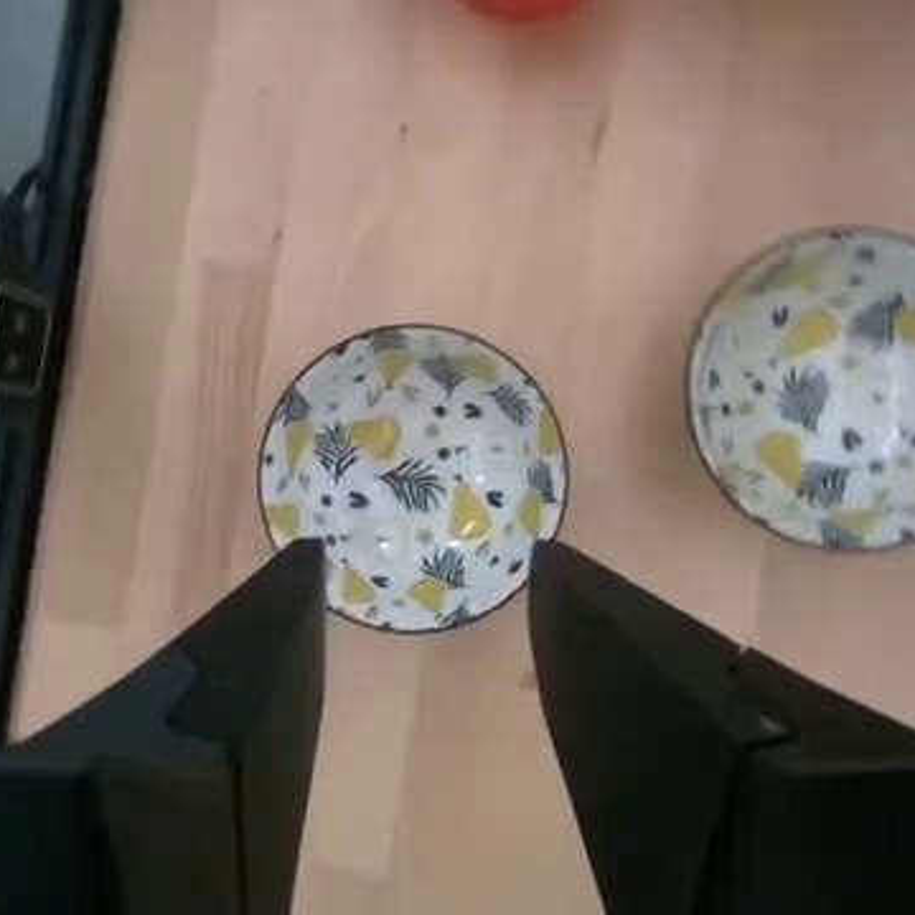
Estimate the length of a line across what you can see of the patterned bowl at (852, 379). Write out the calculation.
Physical size ≈ 12.3 cm
Opposite edges: (854, 230), (854, 547)
Size in the image = 547 - 230 = 317 px
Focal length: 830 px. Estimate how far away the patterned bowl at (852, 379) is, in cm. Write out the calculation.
Depth = focal length × physical size / size in the image = 830 × 12.3 / 317 = 32.2 cm
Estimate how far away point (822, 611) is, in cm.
36.6
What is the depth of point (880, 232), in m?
0.312
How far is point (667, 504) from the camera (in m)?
0.374
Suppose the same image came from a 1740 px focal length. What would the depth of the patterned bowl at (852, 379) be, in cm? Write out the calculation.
Depth = focal length × physical size / size in the image = 1740 × 12.3 / 317 = 67.5 cm
